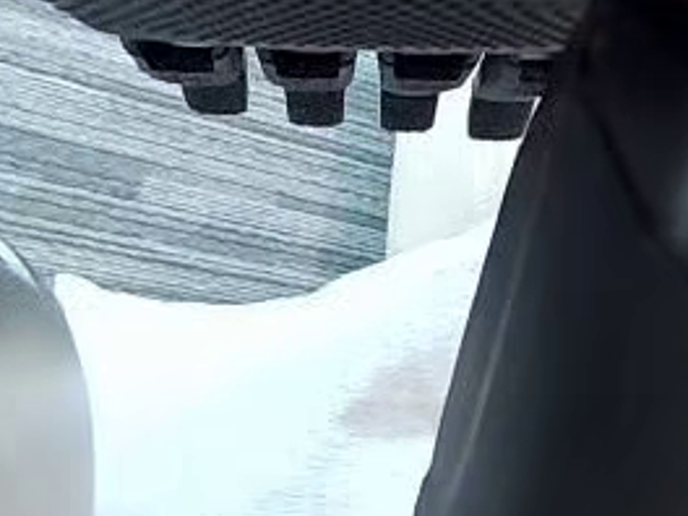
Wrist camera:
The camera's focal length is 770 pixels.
Tell me the distance from the viewpoint to the white cushion at <259, 473>. (Unit: centimetres)
Answer: 29.6 centimetres.
distance camera the spot at pixel <579, 24>
(Unit: centimetres)
Answer: 5.9 centimetres.
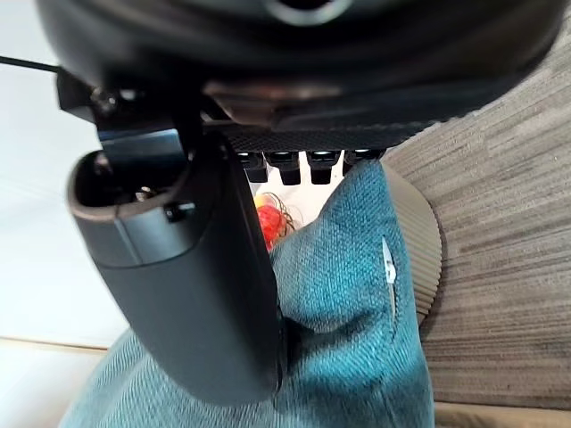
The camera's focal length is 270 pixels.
Tell me the distance from the viewpoint to the fabric at <347, 268>. (Unit: centimetres)
Answer: 8.7 centimetres.
distance camera the spot at pixel <480, 195>
(Unit: centimetres)
Answer: 56.8 centimetres.
